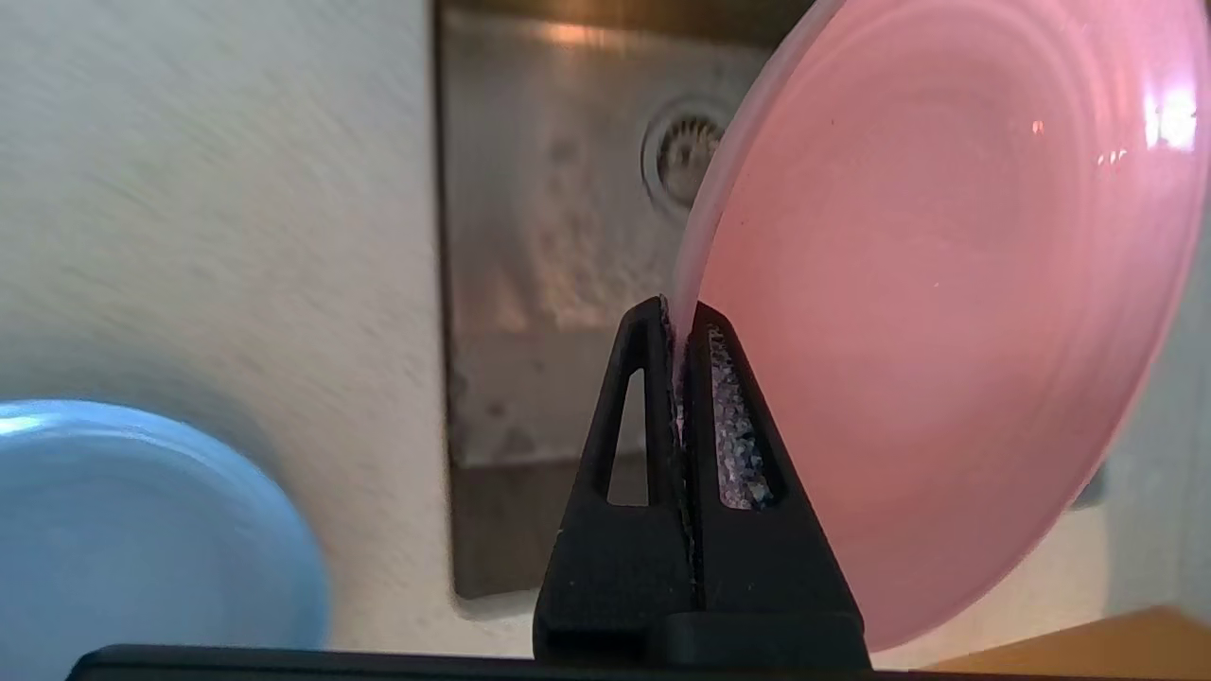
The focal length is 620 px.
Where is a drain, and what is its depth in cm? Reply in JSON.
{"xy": [683, 135], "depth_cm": 55.4}
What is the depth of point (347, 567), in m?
0.297
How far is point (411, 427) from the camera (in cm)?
30.1
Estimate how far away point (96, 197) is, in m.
0.250
